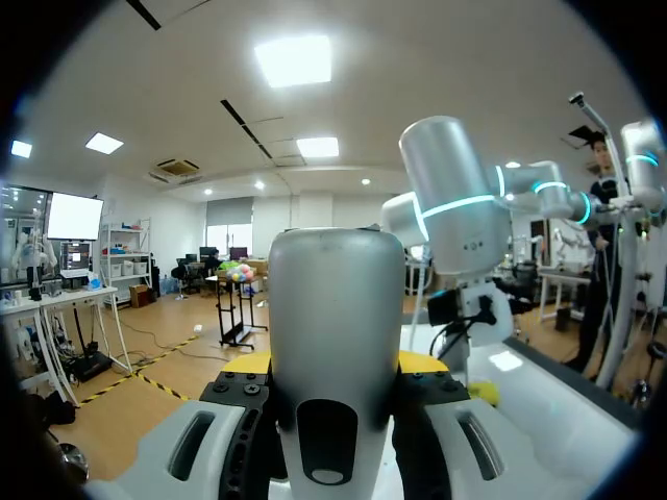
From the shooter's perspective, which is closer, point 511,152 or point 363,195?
point 511,152

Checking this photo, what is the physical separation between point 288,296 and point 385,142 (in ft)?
11.376

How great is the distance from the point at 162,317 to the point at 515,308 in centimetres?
476.6

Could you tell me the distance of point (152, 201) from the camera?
3510 mm

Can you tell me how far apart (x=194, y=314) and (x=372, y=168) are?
4.069 m

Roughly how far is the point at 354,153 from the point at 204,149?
247.0 cm

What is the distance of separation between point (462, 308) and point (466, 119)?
2.919 m

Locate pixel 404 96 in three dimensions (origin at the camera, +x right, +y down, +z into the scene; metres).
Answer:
(0.708, -1.729, 1.823)

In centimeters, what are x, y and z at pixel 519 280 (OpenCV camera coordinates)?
(210.0, 26.9, 192.2)

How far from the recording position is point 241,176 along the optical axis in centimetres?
388.3

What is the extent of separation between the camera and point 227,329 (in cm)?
246.6

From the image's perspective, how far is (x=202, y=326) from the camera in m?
2.506

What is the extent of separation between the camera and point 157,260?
3801mm

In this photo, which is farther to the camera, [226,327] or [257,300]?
[257,300]

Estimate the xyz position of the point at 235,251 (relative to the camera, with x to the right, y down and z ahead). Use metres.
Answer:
(-2.442, -0.142, 4.805)

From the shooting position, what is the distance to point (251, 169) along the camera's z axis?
384.1 centimetres

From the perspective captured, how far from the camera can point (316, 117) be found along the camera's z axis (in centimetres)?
230.9

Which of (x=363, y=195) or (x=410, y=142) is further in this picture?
(x=363, y=195)

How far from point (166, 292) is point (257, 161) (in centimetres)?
366.3

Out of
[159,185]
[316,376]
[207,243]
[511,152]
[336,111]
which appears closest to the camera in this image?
[316,376]

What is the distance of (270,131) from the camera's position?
255.9 cm

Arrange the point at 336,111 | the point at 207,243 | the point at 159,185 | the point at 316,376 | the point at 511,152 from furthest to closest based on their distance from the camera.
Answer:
the point at 207,243 → the point at 159,185 → the point at 511,152 → the point at 336,111 → the point at 316,376

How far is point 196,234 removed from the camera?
16.355 feet
